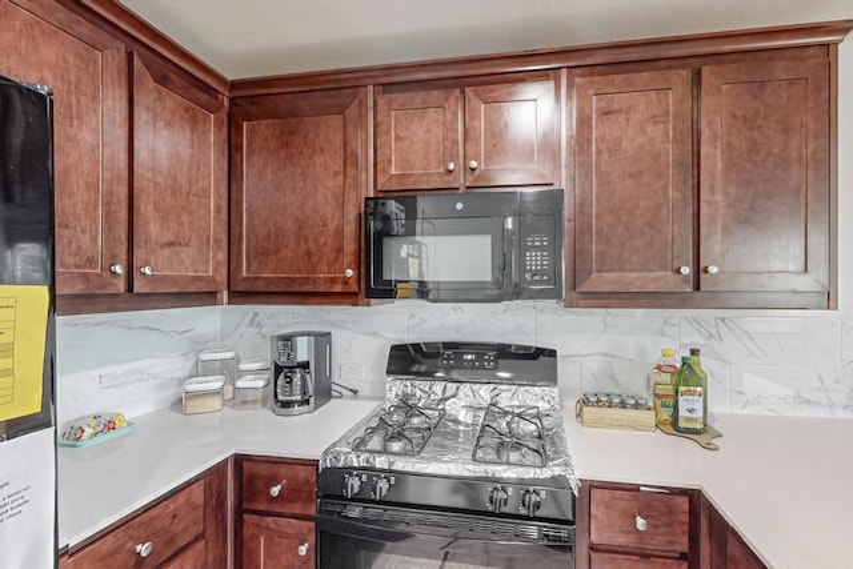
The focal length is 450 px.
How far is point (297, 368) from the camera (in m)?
1.829
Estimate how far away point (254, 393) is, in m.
1.949
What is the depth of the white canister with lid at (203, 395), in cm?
187.9
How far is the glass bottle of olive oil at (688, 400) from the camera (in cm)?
157.8
